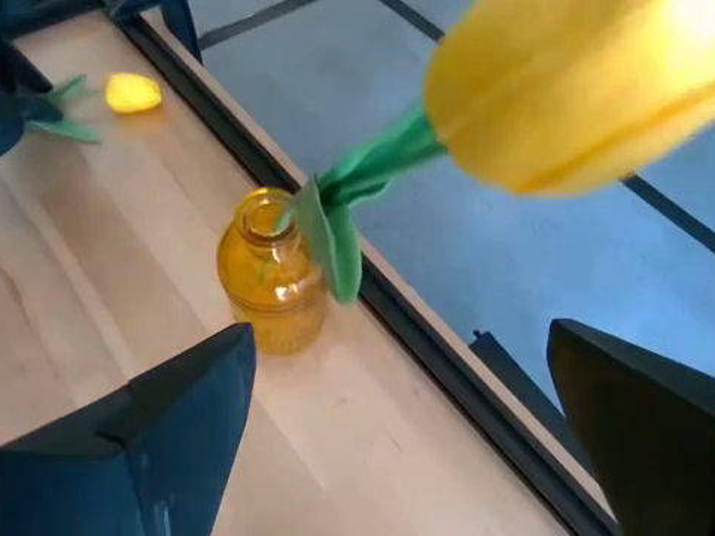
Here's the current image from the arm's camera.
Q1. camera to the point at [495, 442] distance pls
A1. Approx. 315 millimetres

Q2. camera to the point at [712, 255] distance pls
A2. Approx. 1463 millimetres

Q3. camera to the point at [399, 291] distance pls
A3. Approx. 342 millimetres

